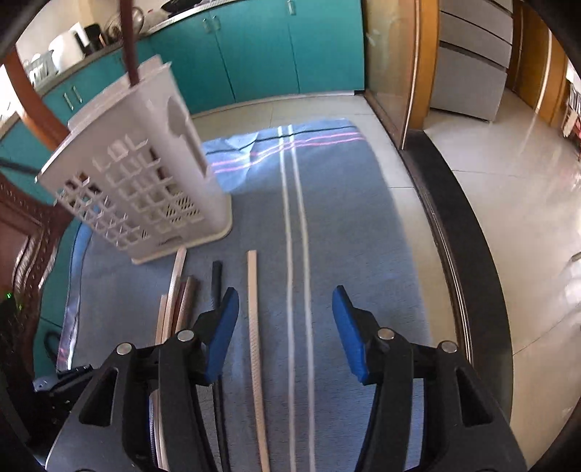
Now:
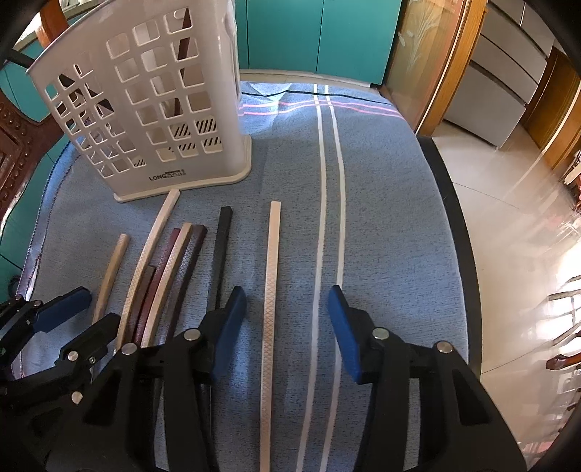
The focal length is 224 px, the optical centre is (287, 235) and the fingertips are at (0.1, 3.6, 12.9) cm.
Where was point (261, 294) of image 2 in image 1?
[247, 325]
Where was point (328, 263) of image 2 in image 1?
[296, 293]
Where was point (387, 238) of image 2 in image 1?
[346, 263]
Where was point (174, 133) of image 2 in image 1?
[164, 212]
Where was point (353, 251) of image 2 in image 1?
[317, 280]
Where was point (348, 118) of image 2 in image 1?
[308, 156]
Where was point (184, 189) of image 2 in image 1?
[187, 248]
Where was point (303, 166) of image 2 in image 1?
[271, 214]
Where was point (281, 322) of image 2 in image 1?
[265, 343]
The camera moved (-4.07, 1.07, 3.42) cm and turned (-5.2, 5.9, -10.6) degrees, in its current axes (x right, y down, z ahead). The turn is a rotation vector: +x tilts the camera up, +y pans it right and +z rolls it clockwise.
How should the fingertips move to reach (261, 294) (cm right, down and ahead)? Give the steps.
Match in image 1: (247, 325)
Lens distortion: small
With the camera's turn undone = (247, 325) rotated by (5.2, -5.9, 10.6) degrees = (210, 293)
Disparity in x = 210 − 261 = -51 px
Pixels from centre = 210 − 287 = -77 px
Depth = (focal length × move right − pixels from centre × move ahead) ÷ disparity = (224 × (-4.07) − (-77) × 3.42) ÷ (-51) = (-911.68 − (-263.34)) ÷ (-51) = -648.34 ÷ (-51) = 12.7 cm
Right of the camera = (x − centre x) × depth ÷ focal length = (261 − 287) × 12.7 ÷ 224 = -1.5 cm
Down from the camera = (y − centre y) × depth ÷ focal length = (294 − 235) × 12.7 ÷ 224 = 3.3 cm
From the fingertips = (right, down, depth) − fingertips = (-1.5, 3.3, 12.7) − (0.1, 3.6, 12.9) = (-1.6, -0.3, -0.2) cm
If I closed now, would that point be between the fingertips? yes
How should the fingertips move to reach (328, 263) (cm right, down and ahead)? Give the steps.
Match in image 1: (296, 293)
Lens distortion: small
With the camera's turn undone = (296, 293) rotated by (5.2, -5.9, 10.6) degrees = (264, 271)
Disparity in x = 264 − 328 = -64 px
Pixels from centre = 264 − 287 = -23 px
Depth = (focal length × move right − pixels from centre × move ahead) ÷ disparity = (224 × (-4.07) − (-23) × 3.42) ÷ (-64) = (-911.68 − (-78.66)) ÷ (-64) = -833.02 ÷ (-64) = 13.0 cm
Right of the camera = (x − centre x) × depth ÷ focal length = (328 − 287) × 13.0 ÷ 224 = 2.4 cm
Down from the camera = (y − centre y) × depth ÷ focal length = (263 − 235) × 13.0 ÷ 224 = 1.6 cm
From the fingertips = (right, down, depth) − fingertips = (2.4, 1.6, 13.0) − (0.1, 3.6, 12.9) = (2.3, -2.0, 0.1) cm
If I closed now, would that point be between the fingertips? no
